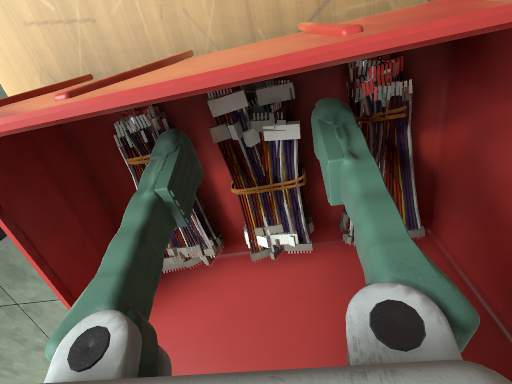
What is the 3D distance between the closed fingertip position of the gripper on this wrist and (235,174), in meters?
0.032

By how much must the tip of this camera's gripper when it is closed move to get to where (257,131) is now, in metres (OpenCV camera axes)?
(0.002, -0.009, 0.014)

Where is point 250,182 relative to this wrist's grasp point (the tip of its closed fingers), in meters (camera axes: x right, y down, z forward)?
(-0.002, 0.017, 0.031)

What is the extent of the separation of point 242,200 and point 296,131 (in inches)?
2.07

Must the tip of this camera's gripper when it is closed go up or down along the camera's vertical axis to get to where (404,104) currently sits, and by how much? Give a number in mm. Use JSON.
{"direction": "up", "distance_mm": 20}

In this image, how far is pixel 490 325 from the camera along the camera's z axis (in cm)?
14.3

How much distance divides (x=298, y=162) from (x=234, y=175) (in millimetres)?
37

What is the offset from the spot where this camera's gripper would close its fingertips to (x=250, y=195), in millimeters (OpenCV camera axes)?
(-2, 24, 35)

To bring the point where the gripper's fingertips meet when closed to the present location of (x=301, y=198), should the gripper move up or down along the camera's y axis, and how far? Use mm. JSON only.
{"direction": "down", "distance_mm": 26}

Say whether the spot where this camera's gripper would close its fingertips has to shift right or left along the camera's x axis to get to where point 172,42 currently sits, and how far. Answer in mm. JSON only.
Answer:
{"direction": "left", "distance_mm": 44}

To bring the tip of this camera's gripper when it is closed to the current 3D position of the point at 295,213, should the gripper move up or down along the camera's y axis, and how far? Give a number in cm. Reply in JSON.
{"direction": "down", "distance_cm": 3.5}

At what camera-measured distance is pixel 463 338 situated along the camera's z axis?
5.6 centimetres

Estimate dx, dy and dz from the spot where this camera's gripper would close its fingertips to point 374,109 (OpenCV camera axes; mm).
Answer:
(59, -18, 5)

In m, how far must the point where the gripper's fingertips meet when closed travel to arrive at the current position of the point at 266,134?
0.017

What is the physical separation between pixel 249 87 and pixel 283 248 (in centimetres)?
10.5

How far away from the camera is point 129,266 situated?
83 millimetres

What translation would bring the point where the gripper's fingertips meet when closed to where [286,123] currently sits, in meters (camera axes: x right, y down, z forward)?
(0.017, -0.012, 0.011)

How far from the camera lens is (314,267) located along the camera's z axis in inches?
7.78

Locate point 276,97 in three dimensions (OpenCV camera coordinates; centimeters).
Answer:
(1.0, -4.7, 14.4)

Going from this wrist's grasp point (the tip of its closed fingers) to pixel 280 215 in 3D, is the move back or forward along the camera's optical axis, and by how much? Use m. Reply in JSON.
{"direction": "forward", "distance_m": 0.041}
